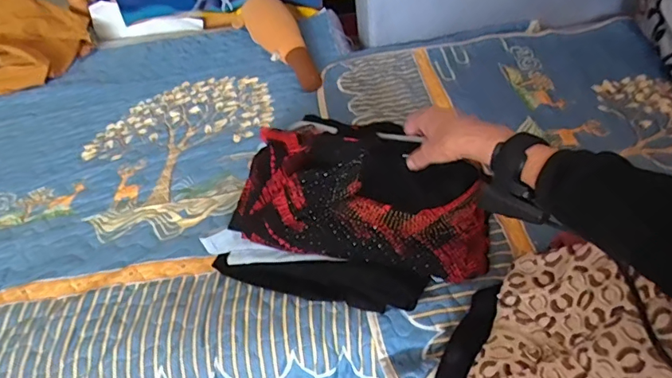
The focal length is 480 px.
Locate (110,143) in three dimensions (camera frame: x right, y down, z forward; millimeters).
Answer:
(-386, -79, 826)

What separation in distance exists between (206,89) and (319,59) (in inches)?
9.07

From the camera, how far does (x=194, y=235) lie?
0.662 m

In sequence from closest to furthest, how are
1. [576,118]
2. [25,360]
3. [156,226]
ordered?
[25,360] < [156,226] < [576,118]

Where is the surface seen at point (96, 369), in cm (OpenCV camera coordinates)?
(-26.8, 20.2, 55.6)

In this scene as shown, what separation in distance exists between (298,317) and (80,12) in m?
0.969

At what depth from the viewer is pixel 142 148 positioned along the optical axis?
2.642 ft

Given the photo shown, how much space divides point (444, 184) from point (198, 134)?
44.0cm

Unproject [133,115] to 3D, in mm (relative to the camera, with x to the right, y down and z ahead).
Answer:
(-371, -135, 882)

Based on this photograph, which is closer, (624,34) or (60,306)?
(60,306)

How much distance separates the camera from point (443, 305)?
21.56 inches

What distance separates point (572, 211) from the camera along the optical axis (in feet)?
1.358

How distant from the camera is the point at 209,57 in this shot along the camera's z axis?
1.008 metres

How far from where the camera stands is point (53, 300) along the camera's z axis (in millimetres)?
612

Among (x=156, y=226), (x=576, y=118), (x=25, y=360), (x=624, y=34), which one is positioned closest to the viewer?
(x=25, y=360)

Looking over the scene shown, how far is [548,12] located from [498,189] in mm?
705

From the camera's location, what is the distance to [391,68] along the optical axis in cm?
89.2

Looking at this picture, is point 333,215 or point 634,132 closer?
point 333,215

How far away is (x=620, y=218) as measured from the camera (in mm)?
381

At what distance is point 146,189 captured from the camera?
0.738m

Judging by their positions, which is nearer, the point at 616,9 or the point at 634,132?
the point at 634,132

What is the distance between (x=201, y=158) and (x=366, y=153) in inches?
12.05

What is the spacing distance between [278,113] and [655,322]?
24.63 inches
